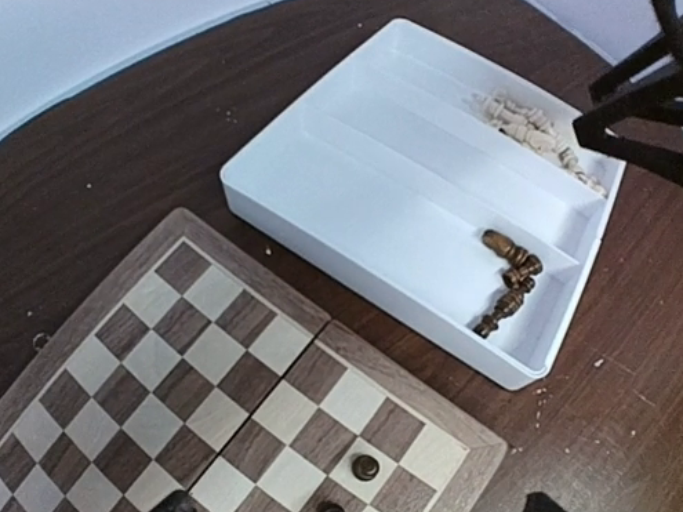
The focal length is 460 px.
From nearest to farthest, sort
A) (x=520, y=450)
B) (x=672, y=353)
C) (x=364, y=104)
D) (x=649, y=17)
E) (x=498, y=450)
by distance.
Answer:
(x=498, y=450)
(x=520, y=450)
(x=672, y=353)
(x=364, y=104)
(x=649, y=17)

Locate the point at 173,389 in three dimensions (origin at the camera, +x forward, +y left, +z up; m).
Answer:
(0.270, 0.106, -0.083)

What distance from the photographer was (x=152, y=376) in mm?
273

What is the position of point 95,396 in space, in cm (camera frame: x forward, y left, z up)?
(26.3, 16.0, -8.9)

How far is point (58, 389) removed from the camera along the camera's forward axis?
26.3 cm

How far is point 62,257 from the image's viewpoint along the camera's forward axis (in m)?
0.34

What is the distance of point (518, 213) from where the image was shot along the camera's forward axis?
1.238 ft

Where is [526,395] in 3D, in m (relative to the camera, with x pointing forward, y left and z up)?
(0.307, -0.134, -0.100)

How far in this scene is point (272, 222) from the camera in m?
0.33

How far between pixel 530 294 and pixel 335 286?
0.15m

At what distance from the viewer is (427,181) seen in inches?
14.50

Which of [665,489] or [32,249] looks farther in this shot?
[32,249]

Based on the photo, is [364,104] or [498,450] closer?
[498,450]

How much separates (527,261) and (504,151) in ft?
0.36

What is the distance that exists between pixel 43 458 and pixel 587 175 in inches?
19.77

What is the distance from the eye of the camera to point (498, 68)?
0.41m

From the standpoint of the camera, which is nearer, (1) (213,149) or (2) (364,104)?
(1) (213,149)

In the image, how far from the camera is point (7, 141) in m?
0.39

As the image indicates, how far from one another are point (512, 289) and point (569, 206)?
0.381 ft

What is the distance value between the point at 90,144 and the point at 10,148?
10.1 centimetres

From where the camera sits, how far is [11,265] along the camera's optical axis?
32.8cm

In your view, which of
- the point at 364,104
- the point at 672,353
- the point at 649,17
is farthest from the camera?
the point at 649,17

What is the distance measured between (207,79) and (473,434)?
40.0cm
